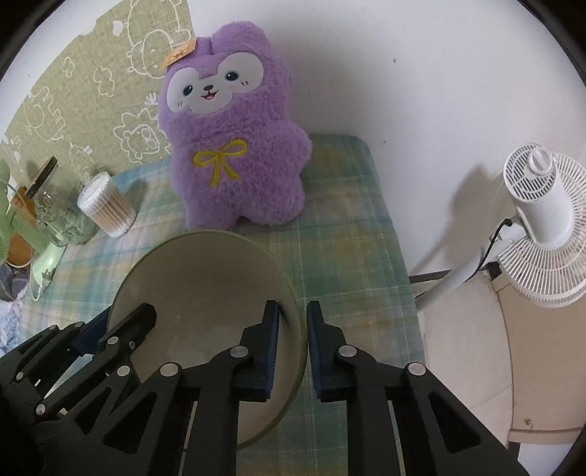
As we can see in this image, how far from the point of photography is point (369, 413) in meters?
0.048

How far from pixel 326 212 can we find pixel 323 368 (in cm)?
16.0

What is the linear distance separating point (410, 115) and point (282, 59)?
0.671ft

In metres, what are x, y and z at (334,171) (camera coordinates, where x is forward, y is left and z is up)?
(0.237, -0.048, 0.089)

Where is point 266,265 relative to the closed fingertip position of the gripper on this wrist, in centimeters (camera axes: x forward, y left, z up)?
(-0.5, 1.5, 2.9)

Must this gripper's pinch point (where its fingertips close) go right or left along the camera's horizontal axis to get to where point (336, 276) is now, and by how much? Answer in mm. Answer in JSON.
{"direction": "right", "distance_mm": 35}

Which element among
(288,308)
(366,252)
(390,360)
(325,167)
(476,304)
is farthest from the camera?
(476,304)

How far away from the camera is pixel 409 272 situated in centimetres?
75.8

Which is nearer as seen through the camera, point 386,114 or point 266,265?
point 266,265

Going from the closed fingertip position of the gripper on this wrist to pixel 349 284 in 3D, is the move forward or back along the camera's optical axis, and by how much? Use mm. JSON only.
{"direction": "forward", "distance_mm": 45}

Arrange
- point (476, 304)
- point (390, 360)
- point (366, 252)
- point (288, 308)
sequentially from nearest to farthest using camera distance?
point (288, 308)
point (390, 360)
point (366, 252)
point (476, 304)

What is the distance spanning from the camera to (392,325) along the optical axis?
15.3 cm

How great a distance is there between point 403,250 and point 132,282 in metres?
0.641

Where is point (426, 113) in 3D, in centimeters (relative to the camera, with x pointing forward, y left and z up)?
(23.9, -19.6, 20.0)

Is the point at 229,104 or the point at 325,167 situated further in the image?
the point at 325,167

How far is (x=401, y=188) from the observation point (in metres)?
0.380

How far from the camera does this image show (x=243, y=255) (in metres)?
0.134

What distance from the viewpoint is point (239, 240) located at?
0.423ft

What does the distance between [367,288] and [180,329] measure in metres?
0.147

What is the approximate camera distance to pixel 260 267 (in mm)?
130

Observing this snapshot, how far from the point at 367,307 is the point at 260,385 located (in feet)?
0.390

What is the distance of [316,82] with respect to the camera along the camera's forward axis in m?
0.217

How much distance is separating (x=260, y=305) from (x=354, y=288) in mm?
76

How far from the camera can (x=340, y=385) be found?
6.5 centimetres

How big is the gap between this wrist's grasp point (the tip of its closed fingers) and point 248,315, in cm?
3.8

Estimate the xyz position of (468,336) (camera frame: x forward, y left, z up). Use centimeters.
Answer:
(72.7, -79.4, -38.3)

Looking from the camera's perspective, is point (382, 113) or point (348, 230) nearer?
point (348, 230)
